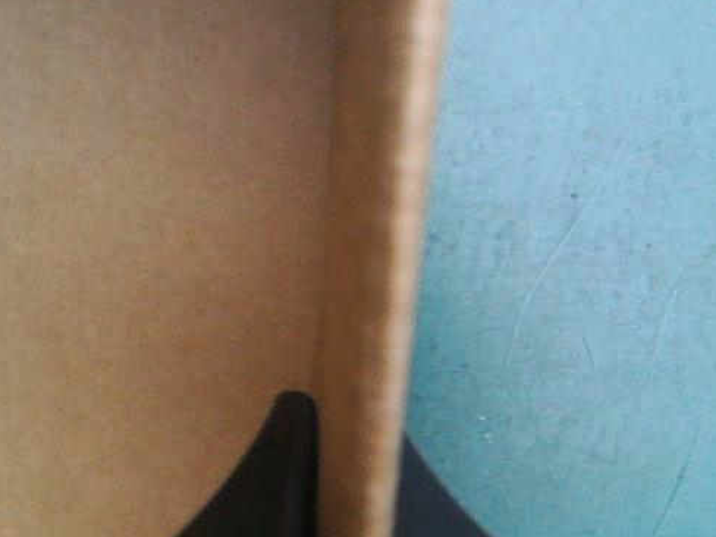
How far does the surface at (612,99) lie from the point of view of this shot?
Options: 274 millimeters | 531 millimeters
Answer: 274 millimeters
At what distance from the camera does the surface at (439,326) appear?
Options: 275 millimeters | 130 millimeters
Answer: 275 millimeters
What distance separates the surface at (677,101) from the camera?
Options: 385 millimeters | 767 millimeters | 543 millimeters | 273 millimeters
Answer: 273 millimeters
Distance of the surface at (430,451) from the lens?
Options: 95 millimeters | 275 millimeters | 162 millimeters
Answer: 275 millimeters
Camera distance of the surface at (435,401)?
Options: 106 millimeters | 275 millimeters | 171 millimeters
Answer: 275 millimeters
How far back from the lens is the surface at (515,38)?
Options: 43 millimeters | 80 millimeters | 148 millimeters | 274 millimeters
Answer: 274 millimeters
